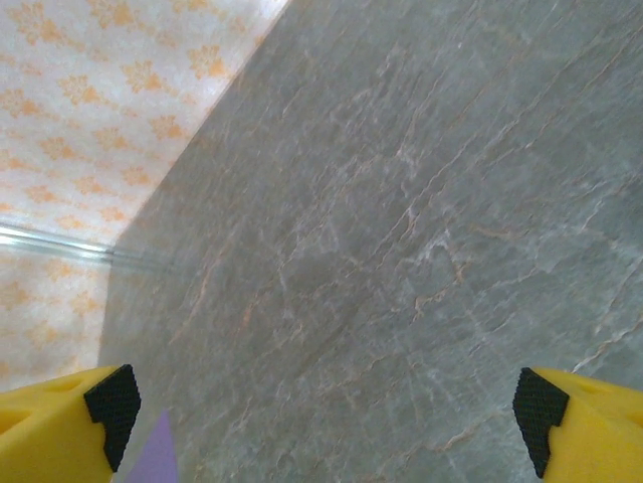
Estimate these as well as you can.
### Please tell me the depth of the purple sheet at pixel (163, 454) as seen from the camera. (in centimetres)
43.4

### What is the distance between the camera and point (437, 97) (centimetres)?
25.1

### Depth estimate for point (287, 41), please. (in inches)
17.3

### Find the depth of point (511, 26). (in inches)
8.7

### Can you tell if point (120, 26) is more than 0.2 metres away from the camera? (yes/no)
Yes

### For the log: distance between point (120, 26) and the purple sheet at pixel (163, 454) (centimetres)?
50.6

